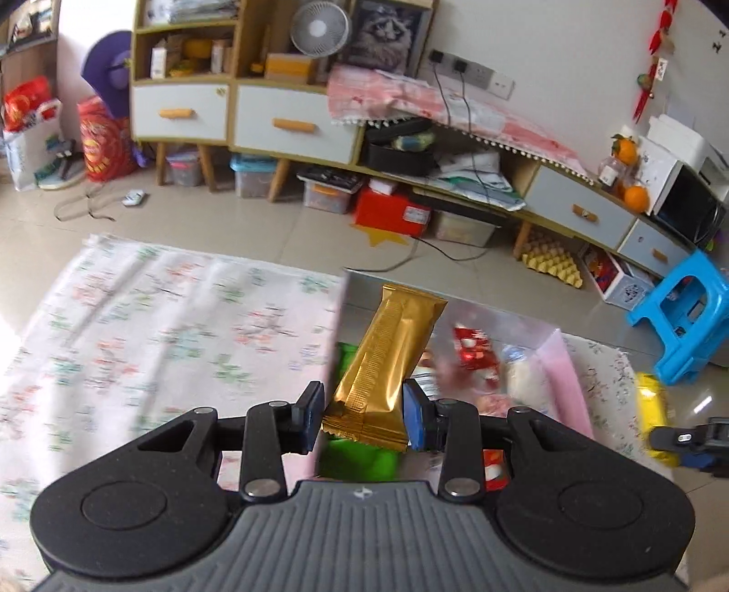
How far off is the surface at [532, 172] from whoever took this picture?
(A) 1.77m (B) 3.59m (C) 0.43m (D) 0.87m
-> (D) 0.87m
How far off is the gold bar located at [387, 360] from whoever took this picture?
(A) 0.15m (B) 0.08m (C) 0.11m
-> (A) 0.15m
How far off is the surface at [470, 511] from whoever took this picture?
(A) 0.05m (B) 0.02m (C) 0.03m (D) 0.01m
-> (A) 0.05m
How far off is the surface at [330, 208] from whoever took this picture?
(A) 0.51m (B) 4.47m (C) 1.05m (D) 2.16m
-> (C) 1.05m
